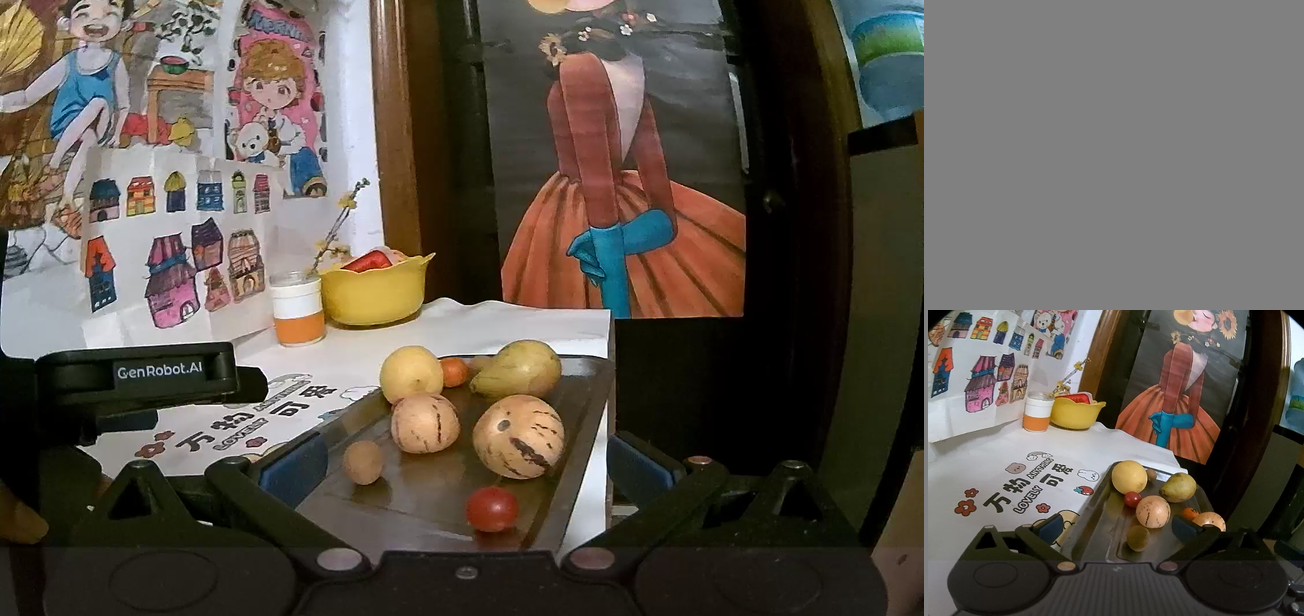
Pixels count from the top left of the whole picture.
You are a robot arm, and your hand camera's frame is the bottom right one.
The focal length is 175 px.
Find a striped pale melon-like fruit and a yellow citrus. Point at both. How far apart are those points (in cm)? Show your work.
Striped pale melon-like fruit: at (1153, 511), depth ≈ 21.3 cm
Yellow citrus: at (1129, 479), depth ≈ 26.5 cm
Offset in the image plane ≈ 4.7 cm
Depth offset = 26.5 - 21.3 = 5.2 cm
Distance = √(offset in the image plane² + depth offset²) = √(4.7² + 5.2²) = 7.0 cm
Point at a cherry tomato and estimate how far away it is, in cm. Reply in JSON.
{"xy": [1132, 499], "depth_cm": 25.3}
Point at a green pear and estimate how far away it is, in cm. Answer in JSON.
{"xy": [1178, 488], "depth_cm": 27.8}
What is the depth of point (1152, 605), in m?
0.037
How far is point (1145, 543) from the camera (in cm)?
18.2
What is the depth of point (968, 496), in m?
0.165
